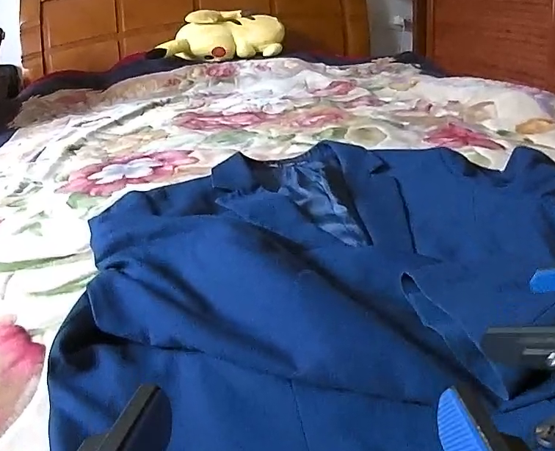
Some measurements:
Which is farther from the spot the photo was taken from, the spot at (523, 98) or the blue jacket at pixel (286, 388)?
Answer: the spot at (523, 98)
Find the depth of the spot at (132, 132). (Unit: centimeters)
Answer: 83.8 centimeters
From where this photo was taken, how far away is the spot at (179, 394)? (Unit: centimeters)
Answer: 21.8 centimeters
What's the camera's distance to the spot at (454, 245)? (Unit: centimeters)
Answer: 34.8 centimeters
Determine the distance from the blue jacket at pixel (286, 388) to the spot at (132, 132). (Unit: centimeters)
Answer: 73.2 centimeters
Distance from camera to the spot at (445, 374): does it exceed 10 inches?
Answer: no
